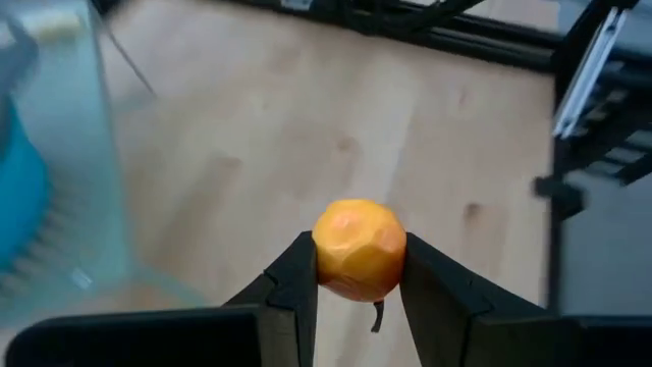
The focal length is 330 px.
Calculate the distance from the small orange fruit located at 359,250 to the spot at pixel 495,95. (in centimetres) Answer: 47.6 centimetres
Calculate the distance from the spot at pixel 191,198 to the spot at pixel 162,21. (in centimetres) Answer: 34.0 centimetres
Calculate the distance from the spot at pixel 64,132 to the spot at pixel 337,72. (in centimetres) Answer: 34.7 centimetres
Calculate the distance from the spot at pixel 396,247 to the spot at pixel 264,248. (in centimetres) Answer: 29.5 centimetres
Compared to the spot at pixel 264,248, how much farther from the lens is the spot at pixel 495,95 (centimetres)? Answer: 10.6 centimetres
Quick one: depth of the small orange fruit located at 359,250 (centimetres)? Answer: 9.1 centimetres
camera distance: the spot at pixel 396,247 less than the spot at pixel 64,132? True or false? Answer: true
